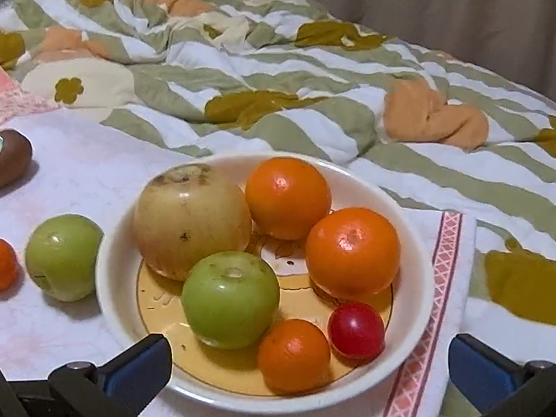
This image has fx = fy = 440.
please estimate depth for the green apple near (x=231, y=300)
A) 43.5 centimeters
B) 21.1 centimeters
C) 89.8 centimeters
B
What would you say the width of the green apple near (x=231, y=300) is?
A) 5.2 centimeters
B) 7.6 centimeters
A
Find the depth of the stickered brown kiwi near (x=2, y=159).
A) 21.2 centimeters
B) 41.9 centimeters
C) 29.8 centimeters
C
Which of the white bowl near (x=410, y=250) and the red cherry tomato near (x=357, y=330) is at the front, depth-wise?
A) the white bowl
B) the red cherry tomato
B
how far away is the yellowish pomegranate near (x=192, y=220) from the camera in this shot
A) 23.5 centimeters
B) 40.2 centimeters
A
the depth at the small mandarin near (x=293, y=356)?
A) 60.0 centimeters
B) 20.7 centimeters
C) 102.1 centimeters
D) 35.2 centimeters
B
